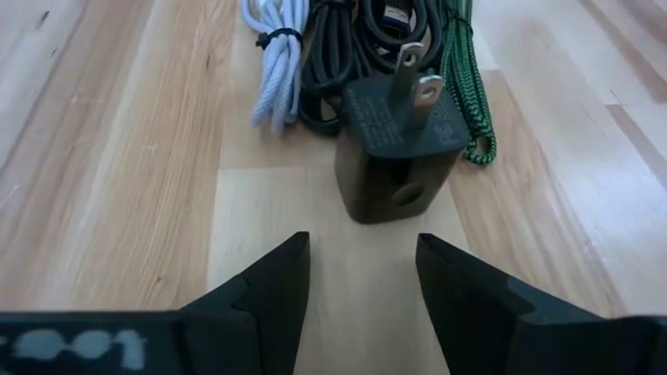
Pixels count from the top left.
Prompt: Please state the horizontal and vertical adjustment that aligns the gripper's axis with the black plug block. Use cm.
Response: 0.9 cm right / 3.7 cm up

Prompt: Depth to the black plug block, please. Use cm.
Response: 9.6 cm

